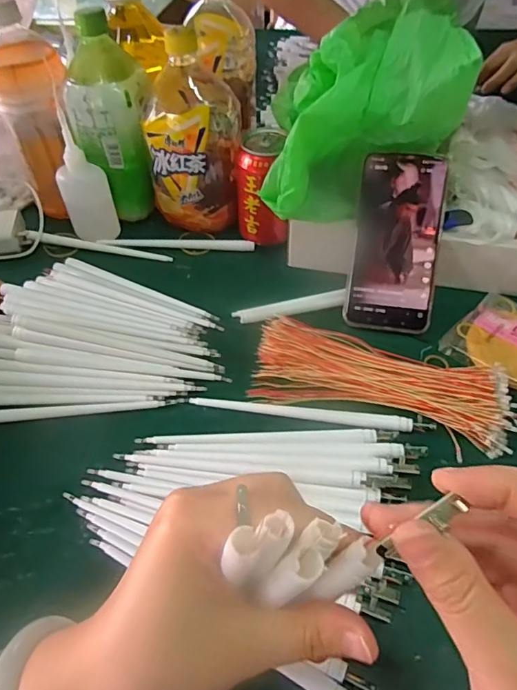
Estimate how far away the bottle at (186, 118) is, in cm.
52.4
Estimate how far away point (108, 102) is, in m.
0.492
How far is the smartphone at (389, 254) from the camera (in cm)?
45.3
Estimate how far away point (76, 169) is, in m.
0.502
